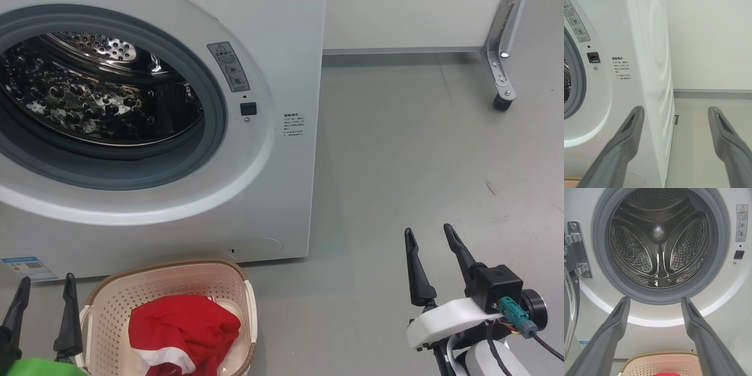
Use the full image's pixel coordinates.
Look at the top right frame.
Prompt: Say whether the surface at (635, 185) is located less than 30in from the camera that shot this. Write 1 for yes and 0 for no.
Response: 1

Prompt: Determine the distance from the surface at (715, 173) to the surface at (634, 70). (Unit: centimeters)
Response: 48.5cm or so.

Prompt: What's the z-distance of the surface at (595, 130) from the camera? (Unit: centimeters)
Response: I'd say 41.4cm.

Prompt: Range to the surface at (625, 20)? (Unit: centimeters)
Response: Looks like 26.4cm.

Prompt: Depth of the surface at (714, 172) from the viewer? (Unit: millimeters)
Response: 571mm from the camera.

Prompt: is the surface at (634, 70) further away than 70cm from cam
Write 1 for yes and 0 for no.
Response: 0

